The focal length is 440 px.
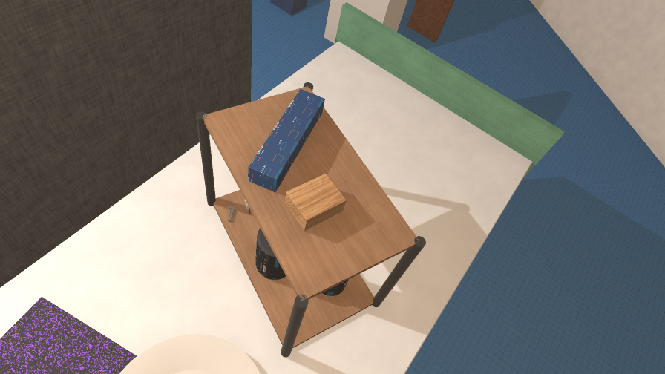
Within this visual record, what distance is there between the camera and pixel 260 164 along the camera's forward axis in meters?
0.621

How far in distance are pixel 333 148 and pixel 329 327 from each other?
0.335m

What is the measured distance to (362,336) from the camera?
0.810m

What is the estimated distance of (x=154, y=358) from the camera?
0.718 meters

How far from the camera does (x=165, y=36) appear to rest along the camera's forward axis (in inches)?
47.79

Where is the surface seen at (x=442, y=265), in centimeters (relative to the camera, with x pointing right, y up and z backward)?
(23.3, -16.6, -92.2)

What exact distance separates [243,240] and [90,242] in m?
0.284

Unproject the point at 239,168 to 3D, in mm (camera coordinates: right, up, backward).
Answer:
(-140, 28, -655)

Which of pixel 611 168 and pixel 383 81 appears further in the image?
pixel 611 168

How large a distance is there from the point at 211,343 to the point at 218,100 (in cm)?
106.7

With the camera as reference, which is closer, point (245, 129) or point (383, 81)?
point (245, 129)

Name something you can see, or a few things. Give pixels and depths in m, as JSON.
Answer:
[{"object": "block", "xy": [315, 201], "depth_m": 0.608}, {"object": "box", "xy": [286, 141], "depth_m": 0.653}]

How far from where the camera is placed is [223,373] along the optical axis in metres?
0.728

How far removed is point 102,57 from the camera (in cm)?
108.4

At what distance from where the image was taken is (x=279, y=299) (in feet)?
2.669

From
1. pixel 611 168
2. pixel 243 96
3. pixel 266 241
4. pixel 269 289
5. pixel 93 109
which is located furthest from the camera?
pixel 611 168

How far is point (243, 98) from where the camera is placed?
174.1 cm

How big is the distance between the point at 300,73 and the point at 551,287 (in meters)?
1.497
